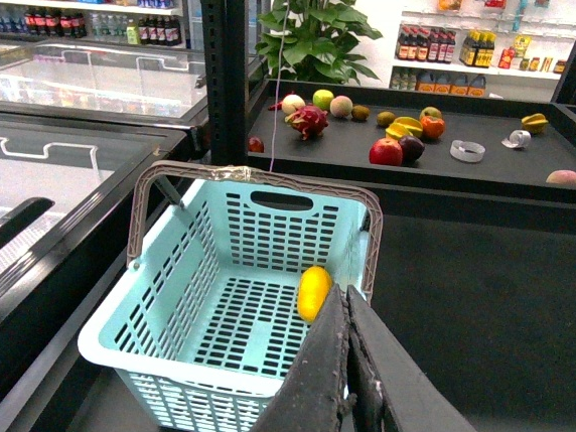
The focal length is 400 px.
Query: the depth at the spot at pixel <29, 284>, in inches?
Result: 19.9
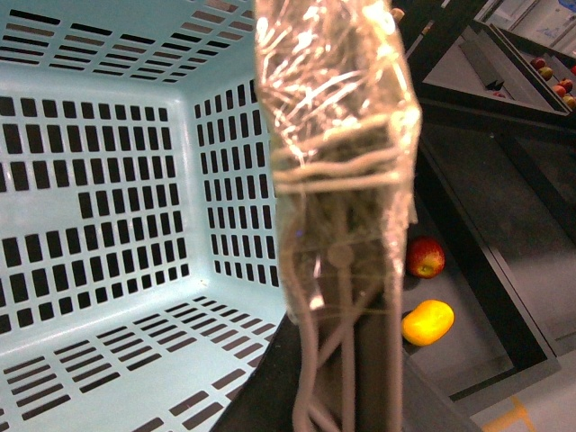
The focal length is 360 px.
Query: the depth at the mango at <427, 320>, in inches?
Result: 24.8
